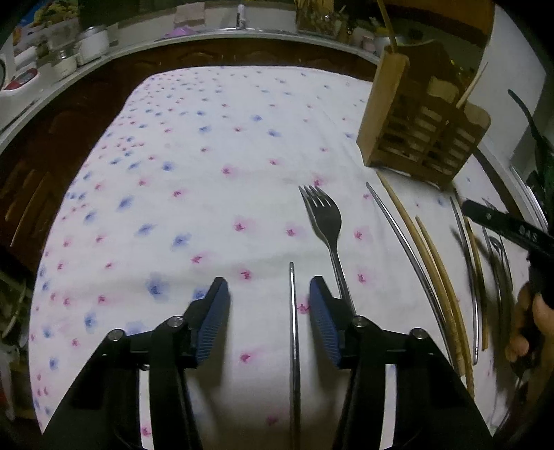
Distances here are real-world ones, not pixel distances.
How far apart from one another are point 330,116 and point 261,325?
29.6 cm

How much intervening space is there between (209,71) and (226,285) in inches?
18.20

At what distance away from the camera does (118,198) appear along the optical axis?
0.163 metres

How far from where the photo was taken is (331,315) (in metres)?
0.085

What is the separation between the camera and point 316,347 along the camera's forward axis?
11.6 cm

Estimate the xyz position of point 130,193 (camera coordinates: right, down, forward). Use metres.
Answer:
(-0.127, -0.031, 0.168)

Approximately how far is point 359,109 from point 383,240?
281 mm

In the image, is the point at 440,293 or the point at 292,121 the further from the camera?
the point at 292,121

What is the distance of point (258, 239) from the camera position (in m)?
0.154

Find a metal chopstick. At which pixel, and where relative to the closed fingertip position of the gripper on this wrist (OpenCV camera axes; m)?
(293, 339), offset (0.017, 0.034, -0.013)

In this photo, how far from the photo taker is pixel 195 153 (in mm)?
202

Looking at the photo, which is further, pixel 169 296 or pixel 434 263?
pixel 434 263

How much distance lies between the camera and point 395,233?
170 mm

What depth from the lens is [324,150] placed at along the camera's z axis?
0.224 meters

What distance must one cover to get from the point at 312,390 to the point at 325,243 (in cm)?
10.6

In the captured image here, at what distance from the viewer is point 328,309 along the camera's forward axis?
0.298 ft

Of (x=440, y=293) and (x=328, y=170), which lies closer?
(x=440, y=293)

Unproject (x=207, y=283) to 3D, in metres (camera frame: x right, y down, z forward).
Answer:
(-0.039, 0.037, 0.133)
